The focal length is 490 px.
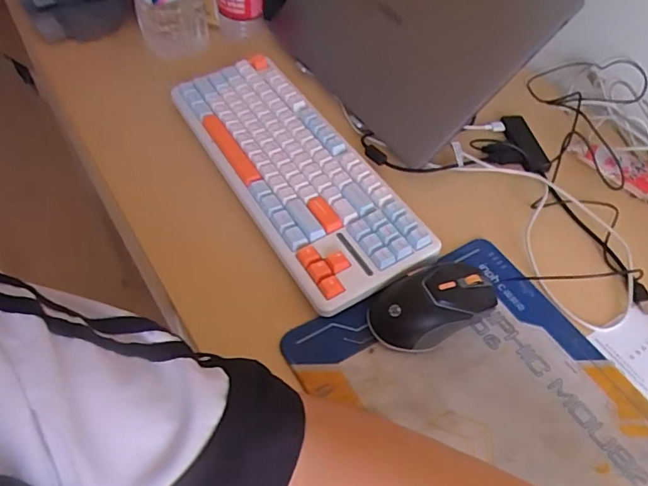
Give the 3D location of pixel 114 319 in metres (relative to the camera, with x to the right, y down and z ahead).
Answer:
(-0.121, 0.044, 0.282)

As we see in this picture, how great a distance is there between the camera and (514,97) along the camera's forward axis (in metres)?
0.684

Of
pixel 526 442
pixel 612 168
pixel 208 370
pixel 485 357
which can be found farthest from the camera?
pixel 612 168

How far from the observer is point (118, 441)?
246 millimetres

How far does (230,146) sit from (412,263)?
0.246 metres

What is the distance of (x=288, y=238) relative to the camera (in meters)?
0.465

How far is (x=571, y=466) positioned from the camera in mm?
363

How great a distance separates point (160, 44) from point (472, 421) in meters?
0.667

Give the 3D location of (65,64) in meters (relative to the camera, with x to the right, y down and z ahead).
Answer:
(-0.412, -0.284, 0.780)

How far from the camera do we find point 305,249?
0.457m

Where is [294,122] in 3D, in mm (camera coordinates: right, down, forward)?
(-34, -139, 563)

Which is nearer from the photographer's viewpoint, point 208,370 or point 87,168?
point 208,370

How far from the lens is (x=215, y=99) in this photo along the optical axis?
0.595 meters

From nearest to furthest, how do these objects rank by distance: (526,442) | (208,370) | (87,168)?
(208,370), (526,442), (87,168)

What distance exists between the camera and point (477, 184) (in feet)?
1.855

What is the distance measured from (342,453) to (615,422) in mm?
252

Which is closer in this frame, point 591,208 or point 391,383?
point 391,383

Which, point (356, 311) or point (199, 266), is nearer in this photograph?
point (356, 311)

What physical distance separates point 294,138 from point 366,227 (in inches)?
5.81

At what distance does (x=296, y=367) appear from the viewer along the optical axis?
40.9 cm

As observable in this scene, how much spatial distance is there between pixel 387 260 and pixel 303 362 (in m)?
0.119

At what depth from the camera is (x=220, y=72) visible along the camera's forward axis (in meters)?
0.626

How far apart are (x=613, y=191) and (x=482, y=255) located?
213 mm
